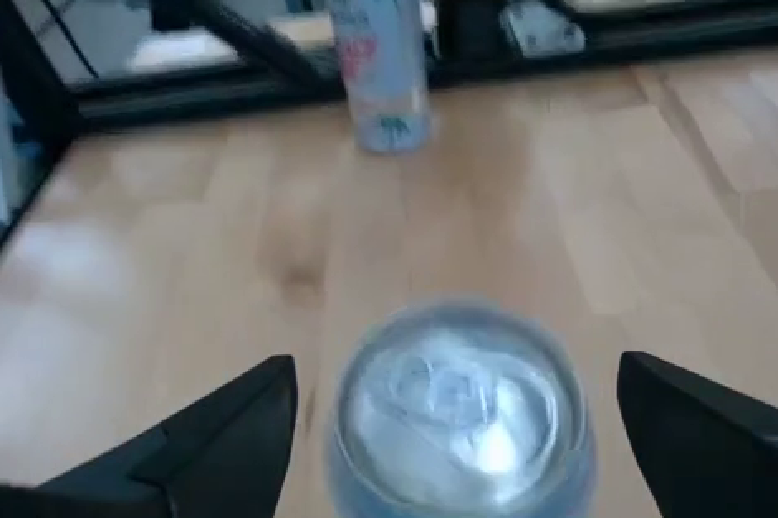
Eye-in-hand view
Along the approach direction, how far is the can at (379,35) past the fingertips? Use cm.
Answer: 26.3
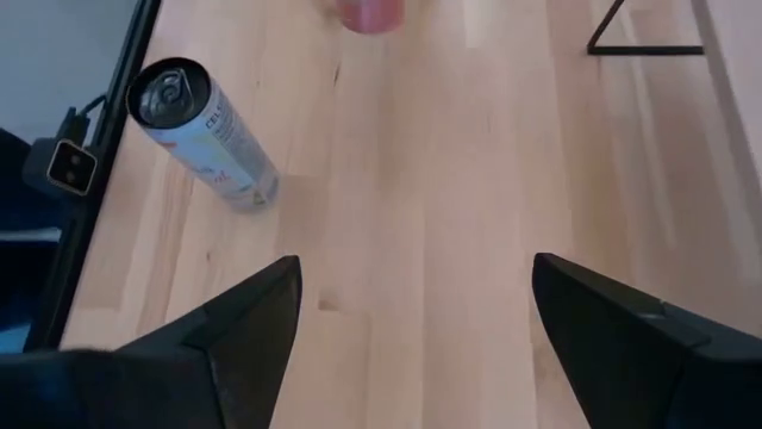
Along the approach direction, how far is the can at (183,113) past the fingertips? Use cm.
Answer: 15.0
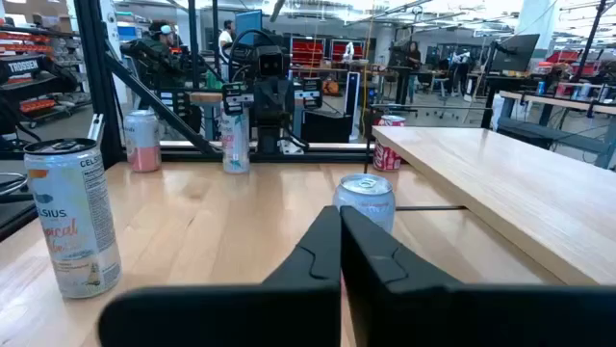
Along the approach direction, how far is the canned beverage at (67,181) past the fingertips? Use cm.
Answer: 15.7
